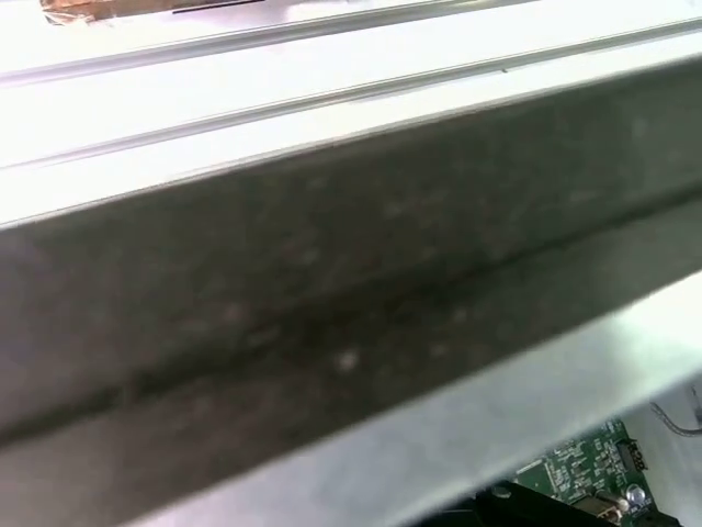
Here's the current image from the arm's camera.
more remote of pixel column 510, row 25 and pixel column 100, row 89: pixel column 510, row 25
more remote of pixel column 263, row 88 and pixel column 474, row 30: pixel column 474, row 30
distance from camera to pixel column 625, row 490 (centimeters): 18.4
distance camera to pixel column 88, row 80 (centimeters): 18.1
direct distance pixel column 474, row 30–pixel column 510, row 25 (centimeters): 2.2
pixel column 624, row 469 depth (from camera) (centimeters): 18.6
